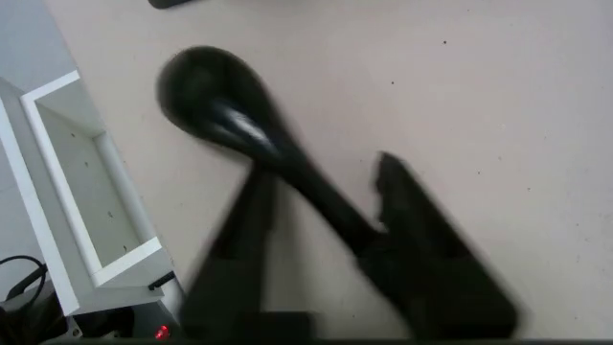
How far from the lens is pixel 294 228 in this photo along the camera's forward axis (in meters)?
0.117

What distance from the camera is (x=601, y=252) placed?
11.6 centimetres

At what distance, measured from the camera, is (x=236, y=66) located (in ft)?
0.399

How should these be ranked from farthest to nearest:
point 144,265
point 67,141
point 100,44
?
point 67,141 → point 144,265 → point 100,44

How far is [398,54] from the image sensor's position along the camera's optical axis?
0.141 m

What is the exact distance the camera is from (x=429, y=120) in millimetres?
132

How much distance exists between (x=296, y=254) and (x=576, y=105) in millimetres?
134

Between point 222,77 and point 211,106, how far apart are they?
13 mm

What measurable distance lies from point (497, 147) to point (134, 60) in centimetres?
16.3

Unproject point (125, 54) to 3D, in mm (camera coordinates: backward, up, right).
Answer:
(-144, 55, -82)

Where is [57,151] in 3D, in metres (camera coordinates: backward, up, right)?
(-0.452, 0.031, -0.355)

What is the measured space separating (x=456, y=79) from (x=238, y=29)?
0.102 metres

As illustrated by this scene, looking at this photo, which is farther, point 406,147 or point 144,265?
point 144,265

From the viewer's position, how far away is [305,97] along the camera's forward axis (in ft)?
0.446

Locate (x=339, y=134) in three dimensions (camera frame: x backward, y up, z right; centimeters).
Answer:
(-13.1, 1.6, 1.5)

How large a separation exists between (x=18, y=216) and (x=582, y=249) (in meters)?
0.963

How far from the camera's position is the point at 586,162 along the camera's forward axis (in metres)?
0.125

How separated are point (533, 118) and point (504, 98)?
1.4 centimetres

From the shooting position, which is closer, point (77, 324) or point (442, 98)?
point (442, 98)

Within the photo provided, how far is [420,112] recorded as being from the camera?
0.133 metres

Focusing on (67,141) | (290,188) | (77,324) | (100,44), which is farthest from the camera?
(77,324)

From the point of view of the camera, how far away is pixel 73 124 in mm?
539
